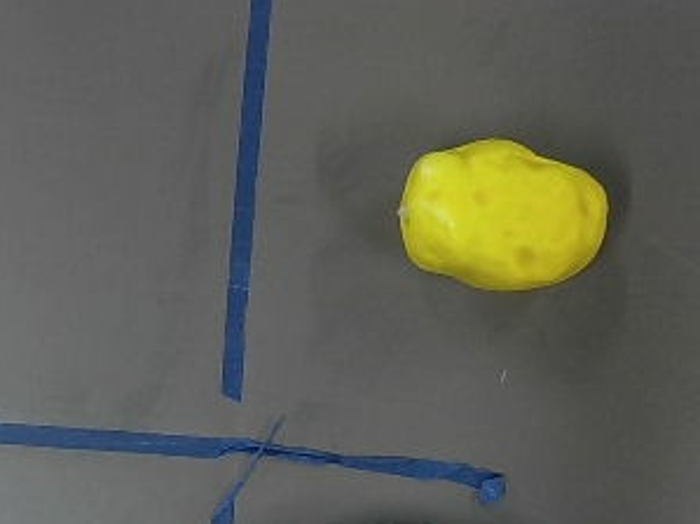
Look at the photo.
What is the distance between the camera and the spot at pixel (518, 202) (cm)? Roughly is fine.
47
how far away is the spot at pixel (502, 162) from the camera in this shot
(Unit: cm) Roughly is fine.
47
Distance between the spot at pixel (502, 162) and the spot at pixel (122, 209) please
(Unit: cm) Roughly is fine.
18
